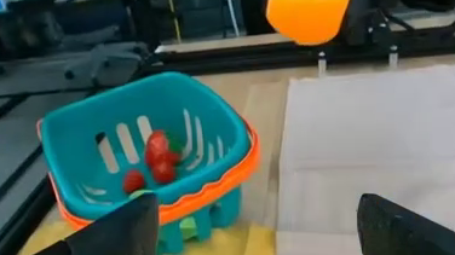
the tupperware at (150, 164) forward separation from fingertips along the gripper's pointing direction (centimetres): 31
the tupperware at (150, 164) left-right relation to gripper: left
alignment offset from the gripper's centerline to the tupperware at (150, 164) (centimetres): 10 left; 12 down
